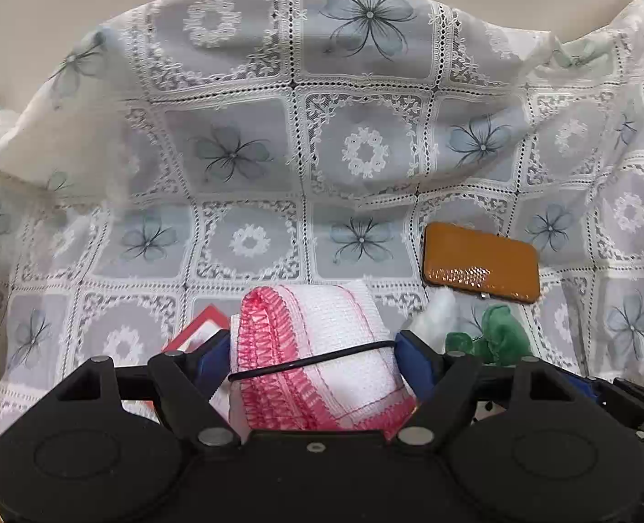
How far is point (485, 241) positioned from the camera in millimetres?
371

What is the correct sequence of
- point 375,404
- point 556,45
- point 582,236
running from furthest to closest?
point 582,236 → point 556,45 → point 375,404

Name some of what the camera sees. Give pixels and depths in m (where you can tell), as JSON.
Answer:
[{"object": "lace floral tablecloth", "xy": [269, 165]}, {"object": "red-edged card", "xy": [198, 331], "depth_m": 0.247}, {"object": "flat brown case", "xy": [481, 263], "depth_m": 0.358}]

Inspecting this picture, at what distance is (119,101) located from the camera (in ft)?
0.758

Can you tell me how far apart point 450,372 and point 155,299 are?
306mm

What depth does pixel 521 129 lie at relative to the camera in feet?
0.961

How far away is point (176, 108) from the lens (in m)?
0.246

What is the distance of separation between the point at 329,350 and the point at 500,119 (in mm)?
302

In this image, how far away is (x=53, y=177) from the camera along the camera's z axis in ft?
0.934

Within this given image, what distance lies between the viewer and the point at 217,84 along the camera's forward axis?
9.34 inches

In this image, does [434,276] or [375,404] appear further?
[434,276]

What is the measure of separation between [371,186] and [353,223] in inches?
2.70

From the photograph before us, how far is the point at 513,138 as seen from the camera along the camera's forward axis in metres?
0.300

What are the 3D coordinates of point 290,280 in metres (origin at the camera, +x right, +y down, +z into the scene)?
(-0.032, 0.020, 0.348)

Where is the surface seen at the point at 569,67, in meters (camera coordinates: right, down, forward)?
(0.262, -0.202, 0.241)

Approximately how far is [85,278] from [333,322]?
317 millimetres

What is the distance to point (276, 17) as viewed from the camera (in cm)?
21.3
